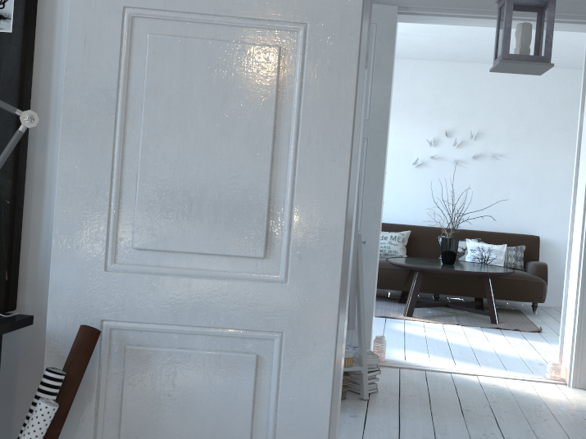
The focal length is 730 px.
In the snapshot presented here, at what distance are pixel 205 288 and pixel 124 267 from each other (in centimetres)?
19

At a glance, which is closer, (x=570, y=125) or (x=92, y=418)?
(x=92, y=418)

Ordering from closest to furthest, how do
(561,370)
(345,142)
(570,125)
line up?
1. (345,142)
2. (561,370)
3. (570,125)

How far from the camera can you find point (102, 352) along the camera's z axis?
170 cm

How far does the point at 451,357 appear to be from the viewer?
522 centimetres

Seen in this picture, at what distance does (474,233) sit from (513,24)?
5.55 meters

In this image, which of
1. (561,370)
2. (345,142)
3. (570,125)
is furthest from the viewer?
(570,125)

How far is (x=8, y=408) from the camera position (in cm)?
191

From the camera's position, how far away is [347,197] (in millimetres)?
1689

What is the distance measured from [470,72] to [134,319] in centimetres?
752

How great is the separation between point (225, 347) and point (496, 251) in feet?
22.0

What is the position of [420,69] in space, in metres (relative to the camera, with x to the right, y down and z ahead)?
(1.52, -1.80, 8.61)

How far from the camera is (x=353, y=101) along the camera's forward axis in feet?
5.51

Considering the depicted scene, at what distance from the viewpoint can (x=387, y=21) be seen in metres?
4.63

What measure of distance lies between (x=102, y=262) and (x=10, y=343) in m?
0.42

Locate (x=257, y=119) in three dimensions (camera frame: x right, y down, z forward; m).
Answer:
(-0.08, -0.23, 1.68)

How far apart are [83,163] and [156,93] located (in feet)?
0.75

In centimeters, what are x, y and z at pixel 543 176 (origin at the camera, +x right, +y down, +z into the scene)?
(295, -51, 842)

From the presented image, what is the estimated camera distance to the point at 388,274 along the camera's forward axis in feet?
25.4

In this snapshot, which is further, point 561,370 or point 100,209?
point 561,370

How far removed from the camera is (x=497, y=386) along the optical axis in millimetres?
4437

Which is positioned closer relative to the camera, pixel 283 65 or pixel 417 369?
pixel 283 65

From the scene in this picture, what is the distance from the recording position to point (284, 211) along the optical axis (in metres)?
1.70
